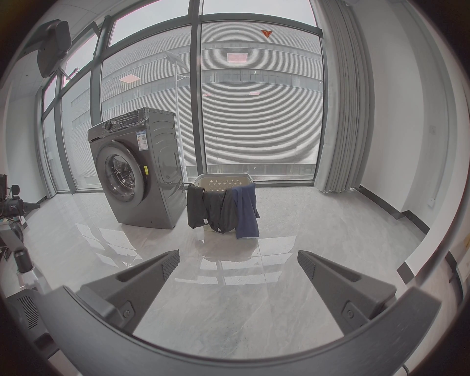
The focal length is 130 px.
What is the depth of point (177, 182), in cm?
99.3
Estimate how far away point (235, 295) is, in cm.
48.5
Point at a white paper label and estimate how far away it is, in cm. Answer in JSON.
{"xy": [142, 144], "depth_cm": 60.0}
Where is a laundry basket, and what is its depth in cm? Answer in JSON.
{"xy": [211, 182], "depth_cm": 96.3}
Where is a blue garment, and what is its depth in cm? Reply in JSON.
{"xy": [243, 195], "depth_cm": 70.5}
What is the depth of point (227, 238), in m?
0.822
